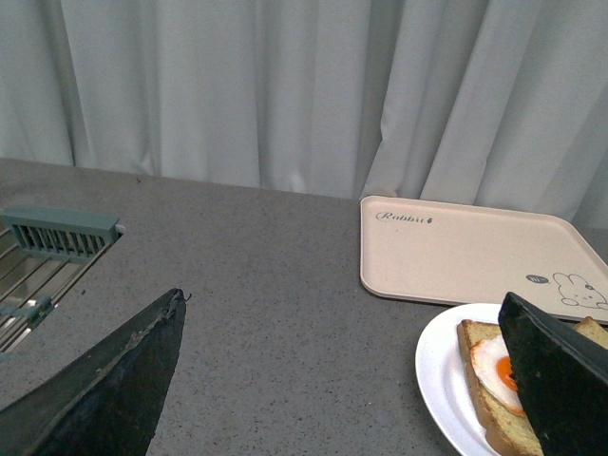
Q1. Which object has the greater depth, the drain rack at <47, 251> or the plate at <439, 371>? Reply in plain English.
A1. It would be the drain rack.

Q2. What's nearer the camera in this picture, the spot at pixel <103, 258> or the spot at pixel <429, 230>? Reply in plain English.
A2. It's the spot at pixel <103, 258>.

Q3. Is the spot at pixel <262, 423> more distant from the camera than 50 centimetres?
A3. No.

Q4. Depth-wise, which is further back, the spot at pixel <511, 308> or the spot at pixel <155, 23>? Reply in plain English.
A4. It would be the spot at pixel <155, 23>.

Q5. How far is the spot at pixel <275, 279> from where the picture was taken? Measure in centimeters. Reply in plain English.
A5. Somewhere near 51.8 centimetres.

